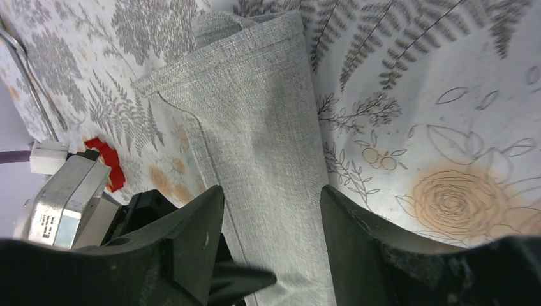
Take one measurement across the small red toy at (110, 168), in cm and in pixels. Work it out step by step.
Physical span ≈ 7.5 cm
Edge pixels: (95, 137), (120, 187)
Span in pixels = √((120 − 95)² + (187 − 137)²) = 56 px
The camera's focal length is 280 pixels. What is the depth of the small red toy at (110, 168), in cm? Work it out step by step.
Depth = focal length × physical span ÷ span in pixels = 280 × 7.5 ÷ 56 = 37.5 cm
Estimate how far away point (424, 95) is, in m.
0.127
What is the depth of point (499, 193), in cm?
12.7
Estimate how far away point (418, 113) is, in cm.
13.1
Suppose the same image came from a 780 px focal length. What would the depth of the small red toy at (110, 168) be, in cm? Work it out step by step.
Depth = focal length × physical span ÷ span in pixels = 780 × 7.5 ÷ 56 = 104.5 cm
